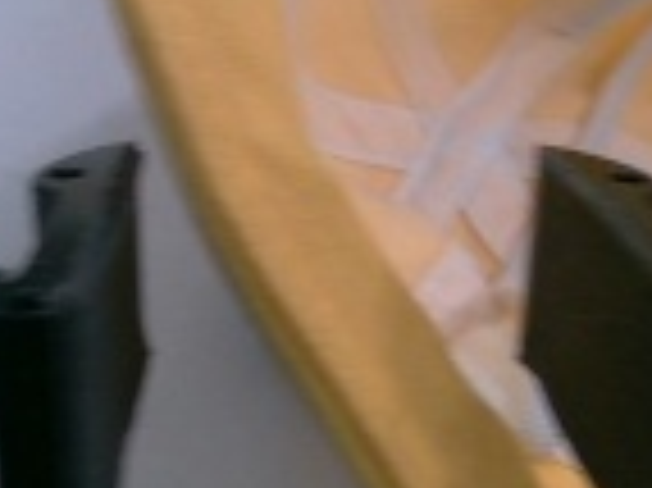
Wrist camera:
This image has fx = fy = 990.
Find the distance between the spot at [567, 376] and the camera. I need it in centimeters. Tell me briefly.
I'd estimate 10.4 centimetres.

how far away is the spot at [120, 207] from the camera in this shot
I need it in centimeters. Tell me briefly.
The spot at [120, 207] sits about 9.2 centimetres away.

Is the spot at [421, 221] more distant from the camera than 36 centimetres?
no

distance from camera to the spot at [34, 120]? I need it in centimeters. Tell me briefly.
Maybe 20.9 centimetres.

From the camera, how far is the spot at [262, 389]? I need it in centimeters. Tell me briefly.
Depth: 19.8 centimetres.

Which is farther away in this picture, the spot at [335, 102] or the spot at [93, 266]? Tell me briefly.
The spot at [335, 102] is deeper.

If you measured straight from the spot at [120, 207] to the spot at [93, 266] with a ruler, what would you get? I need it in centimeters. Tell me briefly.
Roughly 1.2 centimetres in a straight line.

